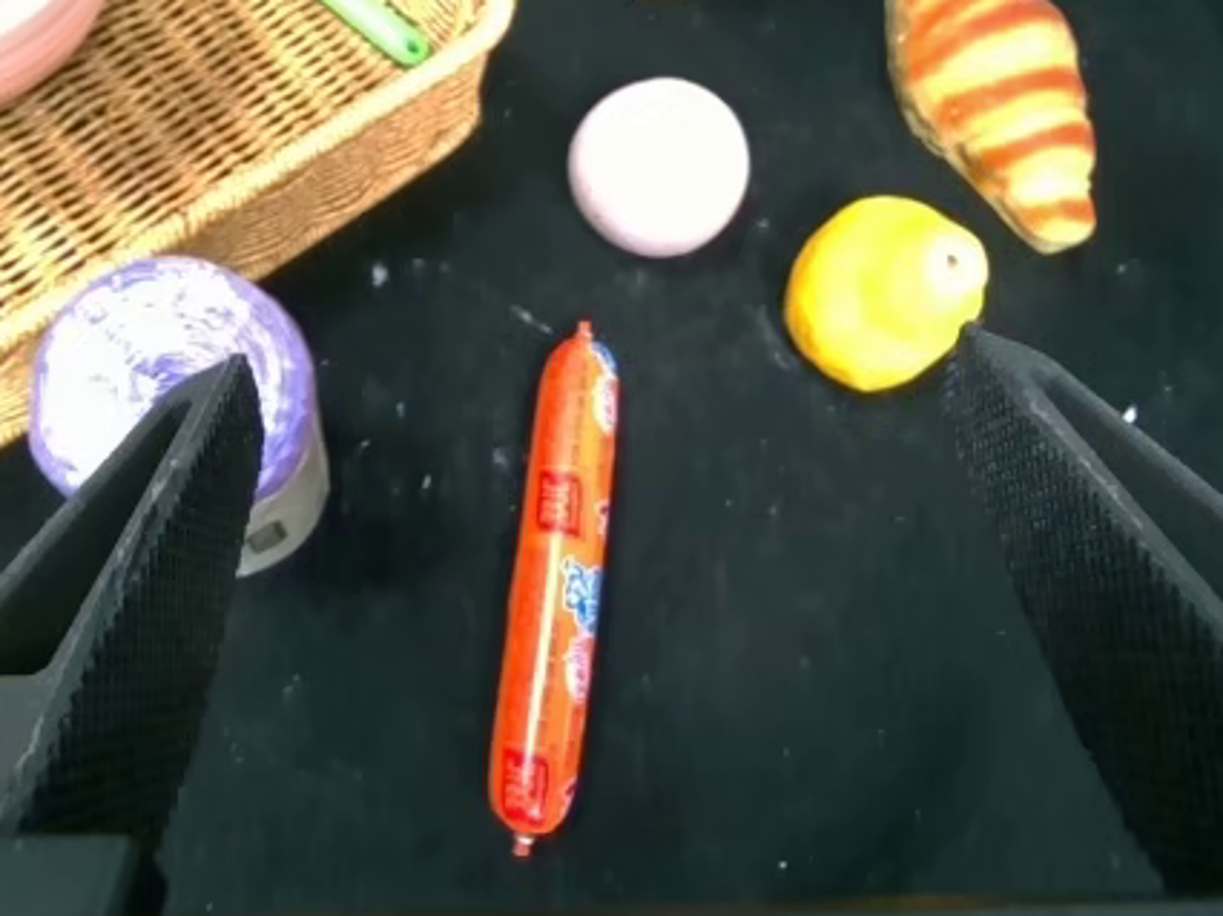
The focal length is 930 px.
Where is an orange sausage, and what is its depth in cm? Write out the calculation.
Location: (535, 753)
Edges: (523, 855), (589, 328)
Apparent span = √((589 − 523)² + (855 − 328)²) = 531 px
Physical span ≈ 17.6 cm
Depth = focal length × physical span ÷ apparent span = 930 × 17.6 ÷ 531 = 30.8 cm
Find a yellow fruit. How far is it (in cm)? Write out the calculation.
Location: (885, 279)
Edges: (812, 361), (952, 221)
Apparent span = √((952 − 812)² + (361 − 221)²) = 198 px
Physical span ≈ 7.1 cm
Depth = focal length × physical span ÷ apparent span = 930 × 7.1 ÷ 198 = 33.3 cm
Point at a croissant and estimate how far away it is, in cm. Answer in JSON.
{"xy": [983, 44], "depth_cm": 38.3}
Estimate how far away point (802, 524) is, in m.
0.354
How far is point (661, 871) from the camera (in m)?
0.309
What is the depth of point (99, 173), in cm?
32.7
